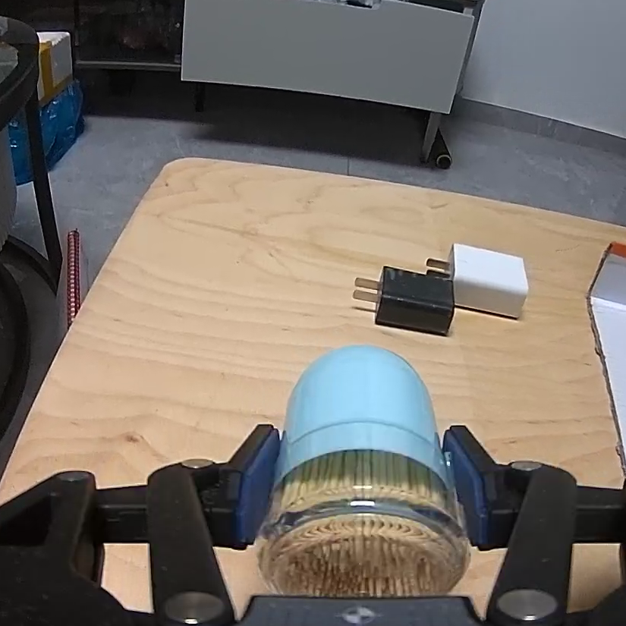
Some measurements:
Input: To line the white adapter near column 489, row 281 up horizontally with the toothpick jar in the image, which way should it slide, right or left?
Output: left
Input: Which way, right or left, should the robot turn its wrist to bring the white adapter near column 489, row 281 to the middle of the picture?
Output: right
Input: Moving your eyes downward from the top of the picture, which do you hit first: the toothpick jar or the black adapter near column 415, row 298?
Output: the black adapter
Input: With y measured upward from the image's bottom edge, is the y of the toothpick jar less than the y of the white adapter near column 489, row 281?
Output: yes
